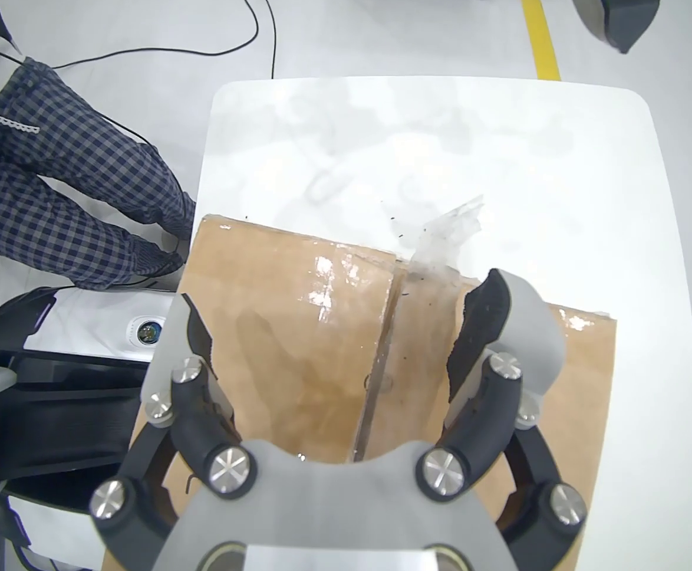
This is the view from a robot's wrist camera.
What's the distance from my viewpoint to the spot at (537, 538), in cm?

5.4cm

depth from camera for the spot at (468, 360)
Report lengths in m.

0.087m

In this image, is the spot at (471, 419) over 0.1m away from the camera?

no

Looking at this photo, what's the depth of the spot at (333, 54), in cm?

104.4cm

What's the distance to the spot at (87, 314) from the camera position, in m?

0.581m

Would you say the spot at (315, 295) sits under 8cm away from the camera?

no

